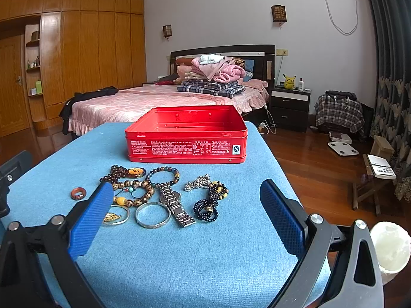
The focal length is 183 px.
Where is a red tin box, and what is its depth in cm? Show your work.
Position in the image: (186, 134)
Endpoints: (125, 134), (247, 134)
Size in pixels = 247 − 125 = 122 px
Physical size ≈ 23.8 cm
Depth = focal length × physical size ÷ size in pixels = 183 × 23.8 ÷ 122 = 35.7 cm
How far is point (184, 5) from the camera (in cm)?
280.7
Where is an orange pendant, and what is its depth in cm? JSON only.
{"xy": [136, 171], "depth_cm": 32.7}
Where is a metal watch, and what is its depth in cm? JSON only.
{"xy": [175, 201], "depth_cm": 24.4}
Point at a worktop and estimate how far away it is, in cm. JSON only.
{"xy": [156, 253], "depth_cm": 16.5}
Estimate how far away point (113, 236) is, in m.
0.185
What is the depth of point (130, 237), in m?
0.186
